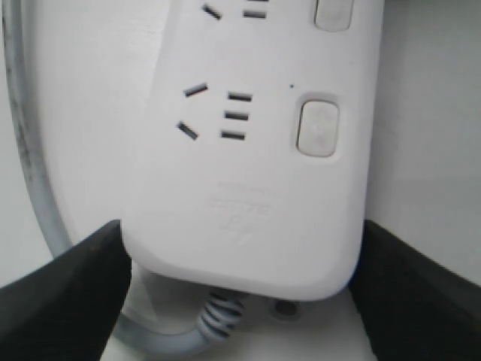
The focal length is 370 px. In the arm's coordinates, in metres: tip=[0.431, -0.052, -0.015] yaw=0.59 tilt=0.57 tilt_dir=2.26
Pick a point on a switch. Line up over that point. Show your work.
Switch: pixel (317, 127)
Going straight down, the gripper lands at: (244, 262)
Gap right in the picture: about 0.021 m
Gap up in the picture: about 0.037 m
Picture right, in the arm's axes = (cos(yaw), sin(yaw)) = (cos(0.59), sin(0.59)) = (0.831, 0.556)
Picture up, in the arm's axes = (-sin(yaw), cos(yaw)) = (-0.556, 0.831)
Move = gap right * picture right + gap up * picture up = 0.021 * (0.831, 0.556) + 0.037 * (-0.556, 0.831) = (-0.003, 0.042) m
New position = tip + move = (0.431, -0.052) + (-0.003, 0.042) = (0.428, -0.010) m
Distance to move = sqrt((-0.003)^2 + 0.042^2) = 0.042 m
Already lined up (within 0.02 m)? 0.042 >= 0.02, so no
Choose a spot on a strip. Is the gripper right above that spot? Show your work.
Strip: pixel (249, 195)
Going straight down, the gripper lands at: (244, 262)
Gap right in the picture: about 0.003 m
Gap up in the picture: about 0.019 m
Picture right, in the arm's axes = (cos(yaw), sin(yaw)) = (cos(0.59), sin(0.59)) = (0.831, 0.556)
Picture up, in the arm's axes = (-sin(yaw), cos(yaw)) = (-0.556, 0.831)
Move = gap right * picture right + gap up * picture up = 0.003 * (0.831, 0.556) + 0.019 * (-0.556, 0.831) = (-0.008, 0.017) m
New position = tip + move = (0.431, -0.052) + (-0.008, 0.017) = (0.423, -0.035) m
Distance to move = sqrt((-0.008)^2 + 0.017^2) = 0.019 m
Lined up (within 0.02 m)? 0.019 < 0.02, so yes
